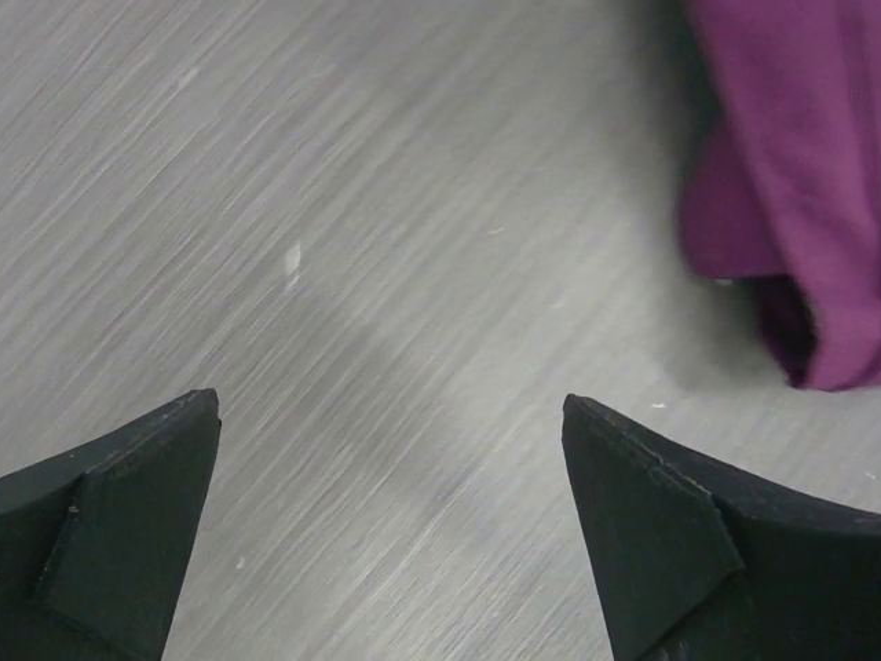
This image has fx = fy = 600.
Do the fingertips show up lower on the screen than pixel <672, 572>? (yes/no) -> No.
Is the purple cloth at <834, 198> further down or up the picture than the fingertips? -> Up.
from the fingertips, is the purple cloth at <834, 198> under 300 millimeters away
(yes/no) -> Yes.
